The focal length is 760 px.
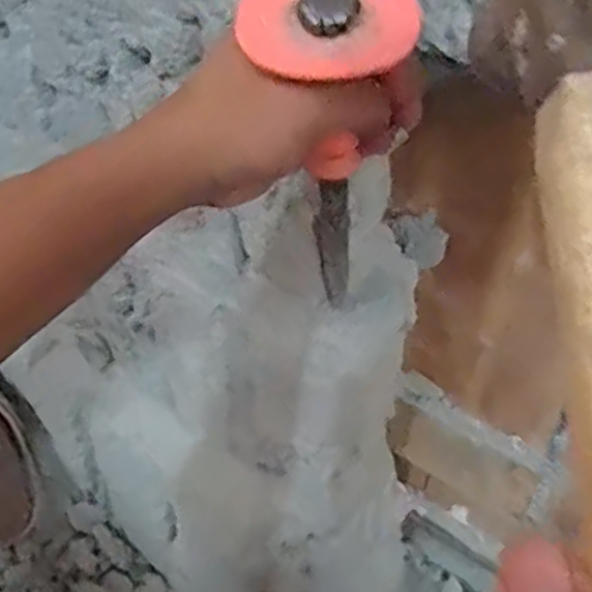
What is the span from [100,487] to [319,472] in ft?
1.211

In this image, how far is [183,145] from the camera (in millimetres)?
314

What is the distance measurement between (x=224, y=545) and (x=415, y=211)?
14.17 inches

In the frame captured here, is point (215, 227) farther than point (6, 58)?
No

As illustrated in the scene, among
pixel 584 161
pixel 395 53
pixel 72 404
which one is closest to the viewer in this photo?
pixel 584 161

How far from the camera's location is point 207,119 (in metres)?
0.311

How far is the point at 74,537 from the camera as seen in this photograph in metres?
0.886

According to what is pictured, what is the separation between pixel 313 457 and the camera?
2.027 feet

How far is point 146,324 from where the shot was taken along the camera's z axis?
0.676 meters

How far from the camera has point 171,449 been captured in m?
0.751

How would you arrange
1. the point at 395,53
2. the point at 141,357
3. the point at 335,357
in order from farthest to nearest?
the point at 141,357 → the point at 335,357 → the point at 395,53

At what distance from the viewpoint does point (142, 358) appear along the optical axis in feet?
2.343

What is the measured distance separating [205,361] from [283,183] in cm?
21.9

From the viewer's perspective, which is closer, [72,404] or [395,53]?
[395,53]

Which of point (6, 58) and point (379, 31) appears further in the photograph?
point (6, 58)

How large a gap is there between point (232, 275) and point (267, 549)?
301mm

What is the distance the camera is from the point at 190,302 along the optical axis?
0.613 m

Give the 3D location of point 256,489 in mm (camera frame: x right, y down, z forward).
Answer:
(-36, 172, 686)

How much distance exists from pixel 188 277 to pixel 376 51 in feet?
1.093

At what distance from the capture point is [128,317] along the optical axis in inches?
27.21

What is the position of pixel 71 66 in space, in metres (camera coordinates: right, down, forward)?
(-0.162, -0.166, 0.549)

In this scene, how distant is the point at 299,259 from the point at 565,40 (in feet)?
1.132

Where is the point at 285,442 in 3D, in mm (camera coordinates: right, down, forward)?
(-9, 120, 627)
